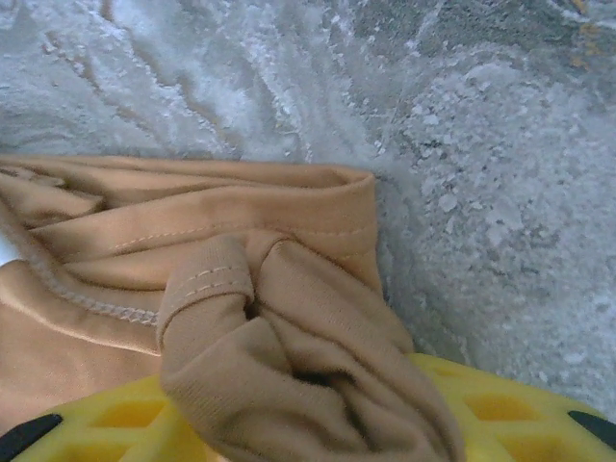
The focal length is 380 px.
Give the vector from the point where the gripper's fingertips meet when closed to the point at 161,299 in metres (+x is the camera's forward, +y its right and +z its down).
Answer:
(0.006, -0.040, -0.017)

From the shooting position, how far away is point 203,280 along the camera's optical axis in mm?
79

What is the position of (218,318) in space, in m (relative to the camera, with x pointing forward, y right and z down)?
(0.072, -0.017, 0.017)

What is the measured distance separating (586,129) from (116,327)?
120mm

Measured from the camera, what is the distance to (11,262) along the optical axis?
101mm

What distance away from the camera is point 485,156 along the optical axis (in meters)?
0.081

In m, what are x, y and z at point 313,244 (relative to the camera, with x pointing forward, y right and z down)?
(0.088, 0.001, 0.003)

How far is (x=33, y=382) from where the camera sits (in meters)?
0.125

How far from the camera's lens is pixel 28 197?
0.109 meters

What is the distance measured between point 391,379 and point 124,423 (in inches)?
2.01

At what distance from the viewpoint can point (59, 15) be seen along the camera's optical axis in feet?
0.357

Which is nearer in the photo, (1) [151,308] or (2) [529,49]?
(2) [529,49]

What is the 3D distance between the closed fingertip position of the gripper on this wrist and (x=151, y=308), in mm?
46

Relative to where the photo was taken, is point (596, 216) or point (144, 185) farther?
point (144, 185)

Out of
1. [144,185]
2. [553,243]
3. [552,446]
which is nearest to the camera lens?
[552,446]

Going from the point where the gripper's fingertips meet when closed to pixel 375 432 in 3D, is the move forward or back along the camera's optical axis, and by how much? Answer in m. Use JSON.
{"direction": "back", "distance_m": 0.031}

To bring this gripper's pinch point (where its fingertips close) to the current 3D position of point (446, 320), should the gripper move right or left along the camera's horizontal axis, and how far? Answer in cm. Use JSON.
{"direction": "right", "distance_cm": 3.3}

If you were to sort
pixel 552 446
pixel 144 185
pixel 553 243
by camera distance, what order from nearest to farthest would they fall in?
pixel 552 446
pixel 553 243
pixel 144 185

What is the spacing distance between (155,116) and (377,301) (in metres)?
0.079

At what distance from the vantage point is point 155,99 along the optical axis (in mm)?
105

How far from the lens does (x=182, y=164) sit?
0.341 ft

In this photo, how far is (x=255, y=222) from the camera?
0.301 feet

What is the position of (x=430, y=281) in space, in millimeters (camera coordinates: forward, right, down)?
(91, 30, 12)

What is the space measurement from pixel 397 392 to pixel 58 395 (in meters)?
0.117

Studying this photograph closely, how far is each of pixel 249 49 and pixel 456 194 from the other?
0.061 metres

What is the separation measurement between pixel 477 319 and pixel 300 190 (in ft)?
0.172

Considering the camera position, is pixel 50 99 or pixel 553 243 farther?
pixel 50 99
